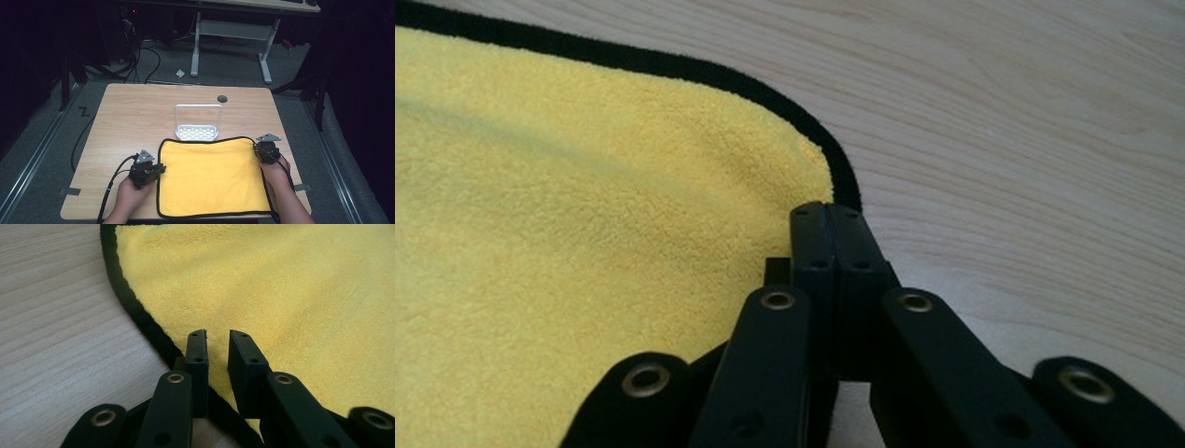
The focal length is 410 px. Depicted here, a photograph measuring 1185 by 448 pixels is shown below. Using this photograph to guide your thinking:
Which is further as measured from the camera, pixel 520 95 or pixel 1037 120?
pixel 1037 120

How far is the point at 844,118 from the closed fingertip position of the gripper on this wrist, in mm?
49

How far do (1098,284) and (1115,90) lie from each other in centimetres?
9.5

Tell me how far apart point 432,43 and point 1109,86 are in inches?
9.69

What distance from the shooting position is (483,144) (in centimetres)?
9.2

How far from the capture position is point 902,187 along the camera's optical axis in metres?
0.128

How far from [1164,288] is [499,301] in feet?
0.622

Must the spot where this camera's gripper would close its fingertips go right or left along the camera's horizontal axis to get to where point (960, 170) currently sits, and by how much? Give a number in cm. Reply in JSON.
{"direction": "right", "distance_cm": 4.8}

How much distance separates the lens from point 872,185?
0.126 meters

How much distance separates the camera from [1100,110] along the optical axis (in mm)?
160

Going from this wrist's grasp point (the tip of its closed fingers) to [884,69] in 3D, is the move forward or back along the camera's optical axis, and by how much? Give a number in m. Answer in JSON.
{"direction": "forward", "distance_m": 0.037}

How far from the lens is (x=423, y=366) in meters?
0.087

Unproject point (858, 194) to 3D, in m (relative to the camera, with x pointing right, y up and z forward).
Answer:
(0.021, 0.009, 0.124)

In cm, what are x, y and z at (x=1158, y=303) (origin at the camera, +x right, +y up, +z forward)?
(11.4, -2.5, 12.4)

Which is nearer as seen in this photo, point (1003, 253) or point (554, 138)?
point (554, 138)

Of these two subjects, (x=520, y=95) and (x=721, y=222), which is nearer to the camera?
(x=721, y=222)

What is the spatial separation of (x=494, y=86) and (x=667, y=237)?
8.0 centimetres

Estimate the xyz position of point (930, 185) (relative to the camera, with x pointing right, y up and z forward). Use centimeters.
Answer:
(4.5, 1.2, 13.0)

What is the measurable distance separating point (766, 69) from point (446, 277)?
0.109 meters

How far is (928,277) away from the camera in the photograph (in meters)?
0.116

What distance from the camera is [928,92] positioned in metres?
0.148

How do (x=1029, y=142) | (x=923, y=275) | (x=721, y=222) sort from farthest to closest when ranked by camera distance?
(x=1029, y=142) → (x=923, y=275) → (x=721, y=222)

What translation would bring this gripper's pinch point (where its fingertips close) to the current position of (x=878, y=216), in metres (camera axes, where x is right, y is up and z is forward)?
(0.018, 0.009, 0.010)

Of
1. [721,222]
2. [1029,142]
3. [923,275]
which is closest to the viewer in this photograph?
[721,222]

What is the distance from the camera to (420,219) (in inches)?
3.91

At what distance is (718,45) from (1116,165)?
151 millimetres

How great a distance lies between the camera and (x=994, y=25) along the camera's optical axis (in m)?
0.173
